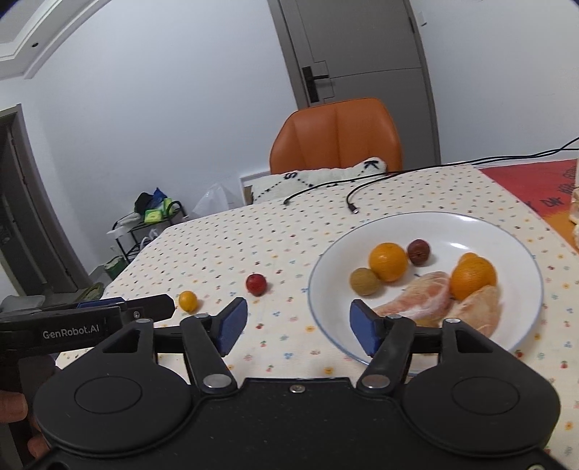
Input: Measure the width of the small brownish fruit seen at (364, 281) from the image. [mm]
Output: 25
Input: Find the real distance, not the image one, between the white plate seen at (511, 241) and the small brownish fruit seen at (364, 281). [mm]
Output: 155
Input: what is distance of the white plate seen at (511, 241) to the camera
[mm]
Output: 201
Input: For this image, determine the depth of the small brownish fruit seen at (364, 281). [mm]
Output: 240
